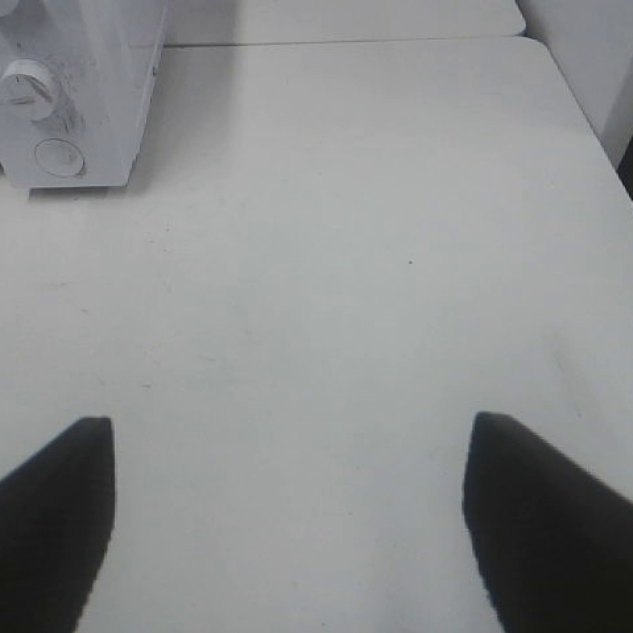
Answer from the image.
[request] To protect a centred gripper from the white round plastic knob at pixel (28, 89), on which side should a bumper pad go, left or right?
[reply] Left
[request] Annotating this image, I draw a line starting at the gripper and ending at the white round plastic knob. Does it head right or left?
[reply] Left
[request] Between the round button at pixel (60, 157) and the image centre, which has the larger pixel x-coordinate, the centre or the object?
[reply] The centre
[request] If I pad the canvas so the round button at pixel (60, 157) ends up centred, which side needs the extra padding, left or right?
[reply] Left
